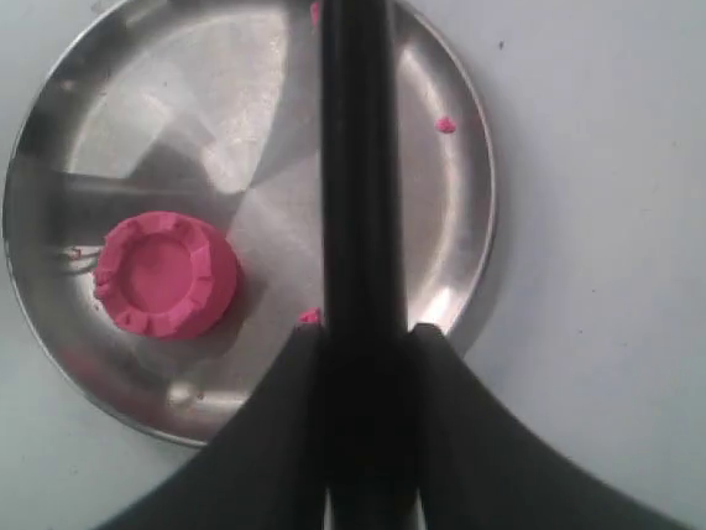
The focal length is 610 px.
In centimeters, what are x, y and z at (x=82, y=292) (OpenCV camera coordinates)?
(-14.8, 1.5, 33.7)

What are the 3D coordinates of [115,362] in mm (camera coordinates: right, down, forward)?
(-124, 50, 323)

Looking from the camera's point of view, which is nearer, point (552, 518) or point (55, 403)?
point (552, 518)

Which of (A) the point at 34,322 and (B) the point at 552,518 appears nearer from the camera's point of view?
(B) the point at 552,518

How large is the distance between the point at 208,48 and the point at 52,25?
0.359ft

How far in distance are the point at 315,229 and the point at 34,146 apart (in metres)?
0.170

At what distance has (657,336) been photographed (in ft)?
0.984

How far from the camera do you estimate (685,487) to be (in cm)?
28.7

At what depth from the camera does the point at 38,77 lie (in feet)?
1.230

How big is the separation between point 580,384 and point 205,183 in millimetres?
223

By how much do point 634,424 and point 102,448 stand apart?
26.7 cm

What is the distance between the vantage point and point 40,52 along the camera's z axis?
1.240 feet

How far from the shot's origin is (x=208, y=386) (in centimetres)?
32.0

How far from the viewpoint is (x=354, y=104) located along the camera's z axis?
0.113 metres

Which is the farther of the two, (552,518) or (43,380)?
(43,380)

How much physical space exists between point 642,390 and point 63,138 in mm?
338

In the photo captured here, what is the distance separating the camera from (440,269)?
31.4 centimetres

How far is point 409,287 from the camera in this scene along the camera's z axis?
1.034 feet

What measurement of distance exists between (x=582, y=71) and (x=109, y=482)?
1.088 ft

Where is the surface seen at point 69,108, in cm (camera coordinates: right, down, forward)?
(-16.5, -9.1, 35.3)

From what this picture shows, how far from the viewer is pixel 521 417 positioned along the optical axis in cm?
30.2
